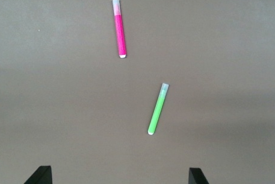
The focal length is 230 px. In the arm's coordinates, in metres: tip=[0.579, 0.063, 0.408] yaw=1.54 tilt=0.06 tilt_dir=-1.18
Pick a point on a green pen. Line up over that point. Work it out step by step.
Green pen: at (157, 108)
Going straight down, the gripper lands at: (141, 89)
Error right in the picture ≈ 0.040 m
Error up in the picture ≈ -0.048 m
Picture right, in the arm's axes = (cos(yaw), sin(yaw)) = (cos(1.54), sin(1.54)) = (0.031, 1.000)
Picture up, in the arm's axes = (-sin(yaw), cos(yaw)) = (-1.000, 0.031)
Move = error right * picture right + error up * picture up = 0.040 * (0.031, 1.000) + (-0.048) * (-1.000, 0.031) = (0.049, 0.039) m
New position = tip + move = (0.579, 0.063) + (0.049, 0.039) = (0.628, 0.102) m
Distance to move = sqrt(0.049^2 + 0.039^2) = 0.063 m
Already lined up (within 0.02 m)? 0.063 >= 0.02, so no
